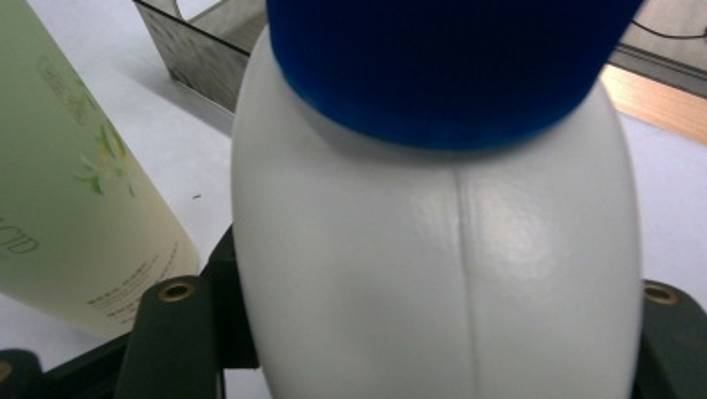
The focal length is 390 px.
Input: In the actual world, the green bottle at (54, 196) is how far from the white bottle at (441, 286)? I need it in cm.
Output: Around 13.7 cm, point to point.
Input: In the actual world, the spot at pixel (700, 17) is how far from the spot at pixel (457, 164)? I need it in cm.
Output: Around 213.1 cm, point to point.
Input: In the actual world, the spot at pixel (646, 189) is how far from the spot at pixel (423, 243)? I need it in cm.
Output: Around 31.1 cm, point to point.
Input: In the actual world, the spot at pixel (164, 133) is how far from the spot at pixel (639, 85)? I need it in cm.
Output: Around 45.1 cm, point to point.
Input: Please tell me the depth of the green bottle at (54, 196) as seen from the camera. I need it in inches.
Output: Depth: 5.2 in.
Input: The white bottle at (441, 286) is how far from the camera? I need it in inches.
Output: 2.4 in.
